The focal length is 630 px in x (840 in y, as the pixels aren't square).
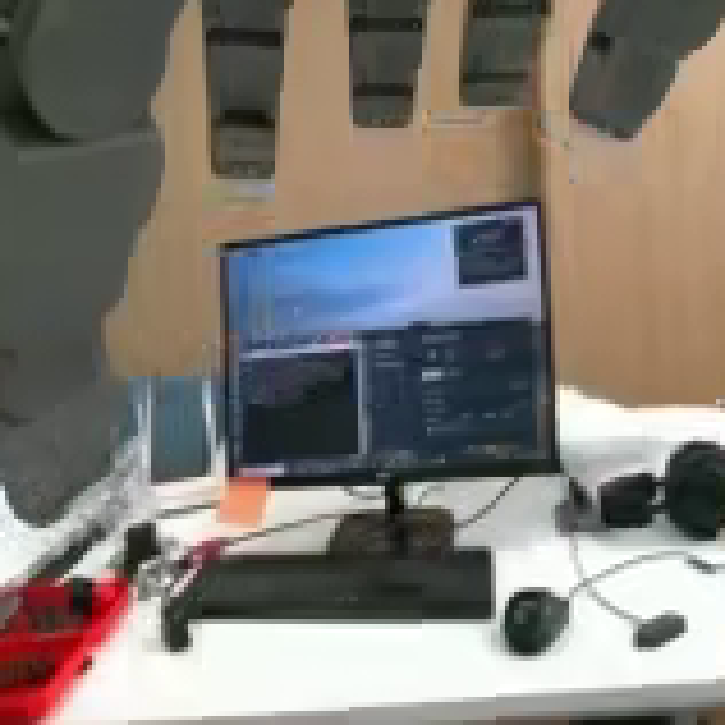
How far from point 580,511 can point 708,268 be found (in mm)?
1859

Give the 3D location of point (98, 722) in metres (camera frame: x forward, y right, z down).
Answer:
(0.664, -0.277, 0.284)

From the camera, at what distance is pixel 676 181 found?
2.491 meters

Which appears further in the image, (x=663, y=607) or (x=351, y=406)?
(x=351, y=406)

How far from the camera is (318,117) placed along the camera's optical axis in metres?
2.790

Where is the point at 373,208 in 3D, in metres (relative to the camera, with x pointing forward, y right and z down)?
(2.800, 0.051, -0.520)

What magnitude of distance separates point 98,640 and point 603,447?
779mm

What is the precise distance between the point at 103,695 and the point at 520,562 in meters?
0.565

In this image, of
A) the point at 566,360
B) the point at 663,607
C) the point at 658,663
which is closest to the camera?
the point at 658,663

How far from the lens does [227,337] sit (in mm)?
1085

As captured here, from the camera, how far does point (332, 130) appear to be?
279.0 cm

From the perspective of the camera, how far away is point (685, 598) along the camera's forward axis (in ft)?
2.544

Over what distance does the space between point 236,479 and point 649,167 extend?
2.104m

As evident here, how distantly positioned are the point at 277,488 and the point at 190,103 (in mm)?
2155

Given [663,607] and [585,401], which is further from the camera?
[585,401]

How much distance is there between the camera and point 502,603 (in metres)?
0.814

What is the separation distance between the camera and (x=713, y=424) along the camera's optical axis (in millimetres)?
1063

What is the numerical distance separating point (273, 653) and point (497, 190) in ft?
7.446

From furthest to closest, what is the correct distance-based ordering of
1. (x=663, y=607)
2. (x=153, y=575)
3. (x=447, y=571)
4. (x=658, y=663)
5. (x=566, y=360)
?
(x=566, y=360) > (x=153, y=575) > (x=447, y=571) > (x=663, y=607) > (x=658, y=663)

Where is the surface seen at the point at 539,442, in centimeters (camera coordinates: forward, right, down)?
(97.0, 27.0, 9.2)

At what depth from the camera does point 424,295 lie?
101.6 cm

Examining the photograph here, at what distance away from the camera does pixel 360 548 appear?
98.8 centimetres

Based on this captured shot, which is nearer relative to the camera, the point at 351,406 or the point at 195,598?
the point at 195,598
